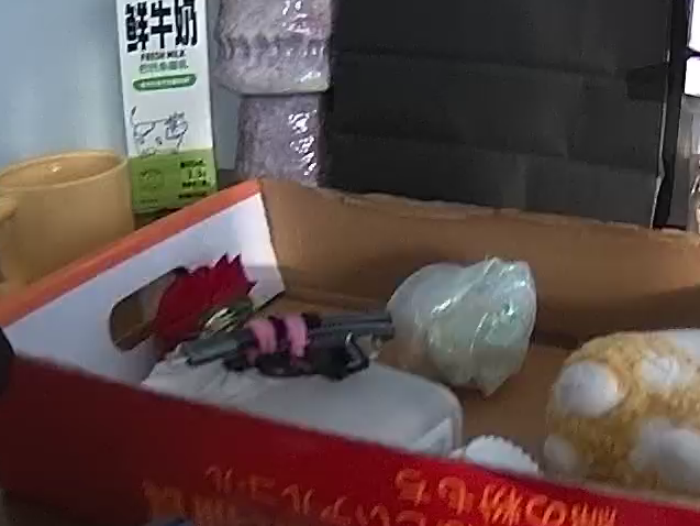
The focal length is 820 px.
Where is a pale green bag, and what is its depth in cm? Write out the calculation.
Location: (467, 315)
Opposite edges: (387, 309), (532, 333)
Size in the image = sqrt((532 - 387)^2 + (333 - 309)^2) = 147 px
True size: about 6.6 cm
Depth = focal length * true size / size in the image = 820 * 6.6 / 147 = 36.8 cm
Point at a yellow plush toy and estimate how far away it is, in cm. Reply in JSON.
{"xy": [654, 414], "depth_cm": 28.0}
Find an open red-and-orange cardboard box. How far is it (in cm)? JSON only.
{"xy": [357, 485], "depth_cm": 22.3}
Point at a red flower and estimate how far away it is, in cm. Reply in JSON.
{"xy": [203, 298], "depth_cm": 35.3}
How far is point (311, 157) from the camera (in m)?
0.666
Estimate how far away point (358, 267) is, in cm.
45.9
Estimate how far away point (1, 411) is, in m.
0.266
